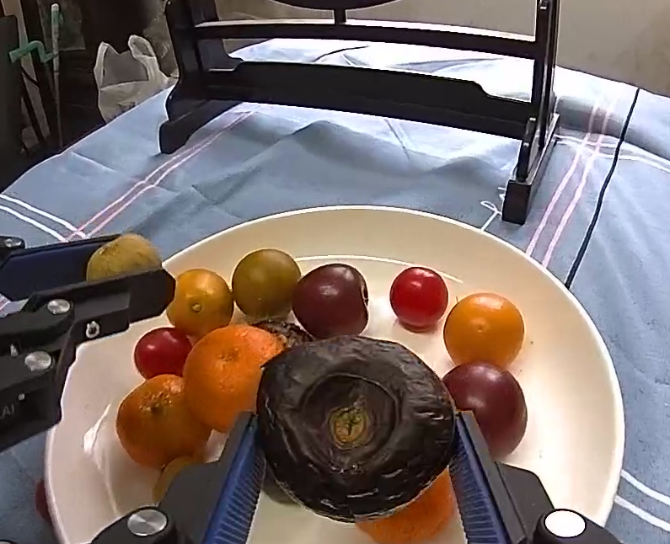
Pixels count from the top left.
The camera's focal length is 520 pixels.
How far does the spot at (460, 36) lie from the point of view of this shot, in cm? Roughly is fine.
35 centimetres
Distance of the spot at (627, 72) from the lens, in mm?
863 millimetres
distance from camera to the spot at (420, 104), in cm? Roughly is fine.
41 centimetres
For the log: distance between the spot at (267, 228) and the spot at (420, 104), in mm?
186 millimetres
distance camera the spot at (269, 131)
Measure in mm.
476 millimetres
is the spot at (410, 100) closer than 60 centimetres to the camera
yes
